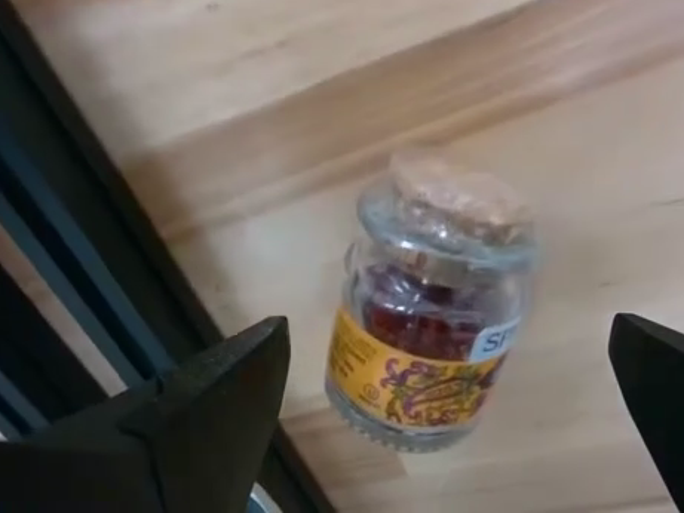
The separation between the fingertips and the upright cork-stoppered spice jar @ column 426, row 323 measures 1.0 cm.
